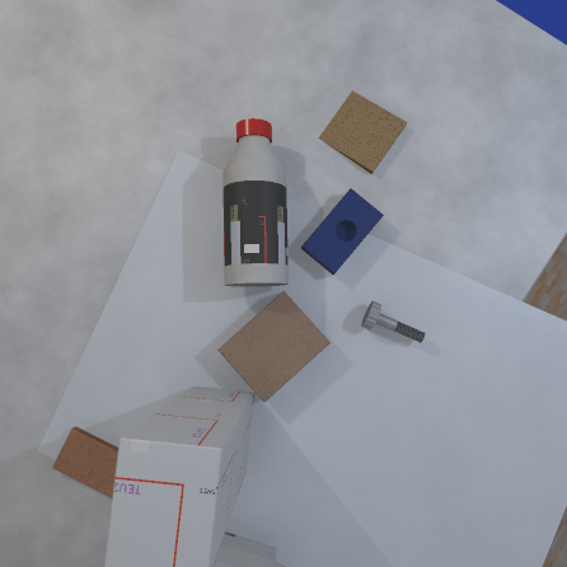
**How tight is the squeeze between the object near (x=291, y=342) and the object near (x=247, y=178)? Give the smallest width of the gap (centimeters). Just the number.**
0.5

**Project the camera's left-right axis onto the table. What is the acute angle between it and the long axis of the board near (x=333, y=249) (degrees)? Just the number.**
50

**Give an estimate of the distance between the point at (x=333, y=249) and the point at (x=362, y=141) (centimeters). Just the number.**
10.4

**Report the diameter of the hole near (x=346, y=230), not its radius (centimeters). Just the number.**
1.8

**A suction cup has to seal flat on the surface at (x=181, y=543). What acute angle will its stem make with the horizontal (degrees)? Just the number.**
90

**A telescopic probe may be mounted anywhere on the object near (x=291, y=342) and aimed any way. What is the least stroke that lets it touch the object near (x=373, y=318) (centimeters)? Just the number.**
3.0

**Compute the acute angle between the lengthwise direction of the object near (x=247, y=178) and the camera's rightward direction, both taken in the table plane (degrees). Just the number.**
89

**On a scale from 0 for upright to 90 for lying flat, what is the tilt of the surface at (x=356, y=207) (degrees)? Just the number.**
90

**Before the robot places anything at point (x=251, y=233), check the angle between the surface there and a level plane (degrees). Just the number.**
3

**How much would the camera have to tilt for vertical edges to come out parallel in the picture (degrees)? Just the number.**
86

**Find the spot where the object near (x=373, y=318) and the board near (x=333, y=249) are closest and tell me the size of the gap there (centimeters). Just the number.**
4.0

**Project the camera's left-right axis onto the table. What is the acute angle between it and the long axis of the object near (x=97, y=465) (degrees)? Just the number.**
26

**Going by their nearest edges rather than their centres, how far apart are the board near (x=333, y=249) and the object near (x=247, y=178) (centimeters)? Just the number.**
1.3

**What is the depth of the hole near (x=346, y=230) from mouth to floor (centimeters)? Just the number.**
1.0

